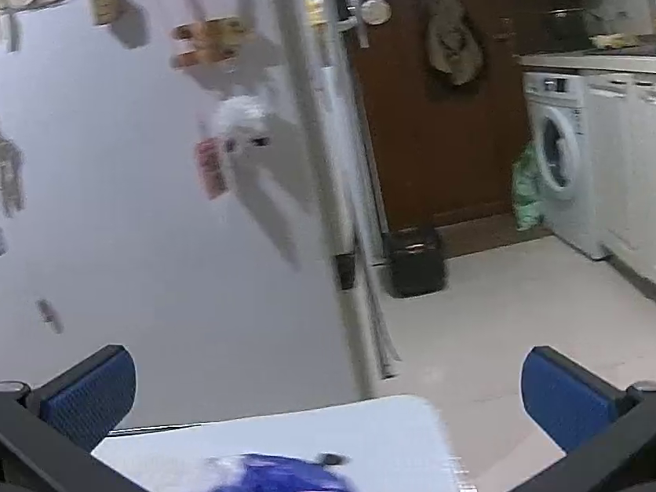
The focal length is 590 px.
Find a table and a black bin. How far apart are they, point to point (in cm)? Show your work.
Table: at (409, 435), depth ≈ 47.6 cm
Black bin: at (417, 263), depth ≈ 250.5 cm
Offset in the image plane ≈ 31.4 cm
Depth offset = 250.5 - 47.6 = 202.9 cm
Total distance = √(offset in the image plane² + depth offset²) = √(31.4² + 202.9²) = 205.3 cm
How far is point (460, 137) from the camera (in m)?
3.077
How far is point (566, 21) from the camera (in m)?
2.534
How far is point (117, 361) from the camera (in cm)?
12.5
